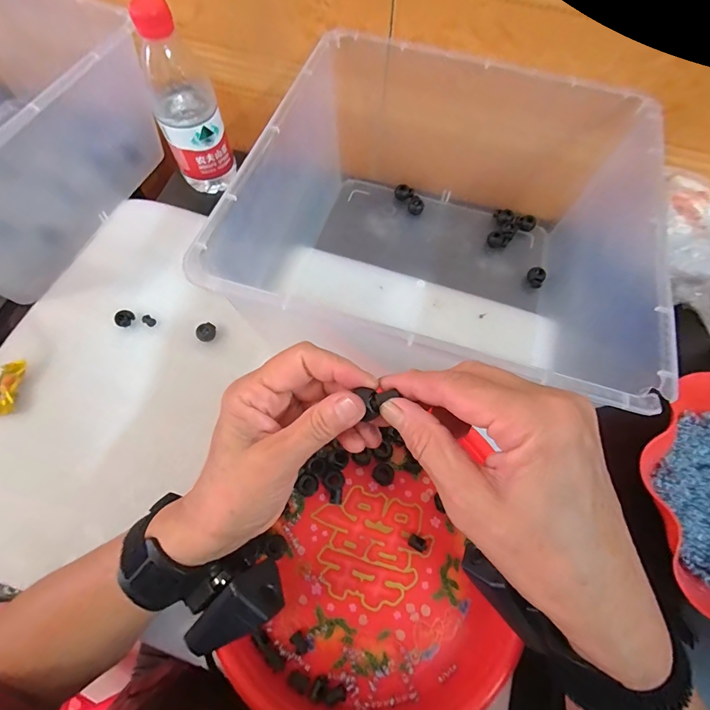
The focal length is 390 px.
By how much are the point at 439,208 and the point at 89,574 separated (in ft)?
1.524

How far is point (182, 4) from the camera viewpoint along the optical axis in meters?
0.387

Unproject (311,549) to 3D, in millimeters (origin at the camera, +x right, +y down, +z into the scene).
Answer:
(-34, 153, 308)

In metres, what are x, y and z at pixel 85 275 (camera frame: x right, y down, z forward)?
(-0.282, -0.083, 0.408)

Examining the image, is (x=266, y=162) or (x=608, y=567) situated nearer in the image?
(x=608, y=567)

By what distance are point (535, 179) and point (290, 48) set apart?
292 millimetres

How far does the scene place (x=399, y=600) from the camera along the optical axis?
296 mm

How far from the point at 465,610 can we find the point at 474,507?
192 millimetres

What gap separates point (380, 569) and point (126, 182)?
1.745 feet

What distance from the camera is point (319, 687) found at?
0.889 feet

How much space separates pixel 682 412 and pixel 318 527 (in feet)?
1.063

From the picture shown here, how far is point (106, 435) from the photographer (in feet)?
1.141

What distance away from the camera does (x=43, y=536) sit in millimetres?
317

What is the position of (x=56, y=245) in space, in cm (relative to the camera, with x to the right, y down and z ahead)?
(-33.1, -12.1, 43.2)

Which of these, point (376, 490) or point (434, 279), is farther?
point (434, 279)

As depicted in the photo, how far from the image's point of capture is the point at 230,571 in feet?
0.772

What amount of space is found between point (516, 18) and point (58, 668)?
572 mm

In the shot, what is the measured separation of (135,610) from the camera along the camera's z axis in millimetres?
247

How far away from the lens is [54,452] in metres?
0.343

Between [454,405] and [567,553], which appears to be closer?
[567,553]

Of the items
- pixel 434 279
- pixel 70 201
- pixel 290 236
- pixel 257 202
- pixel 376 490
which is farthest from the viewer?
pixel 70 201

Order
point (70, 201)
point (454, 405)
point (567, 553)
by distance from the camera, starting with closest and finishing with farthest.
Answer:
point (567, 553), point (454, 405), point (70, 201)

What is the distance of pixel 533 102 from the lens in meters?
0.376
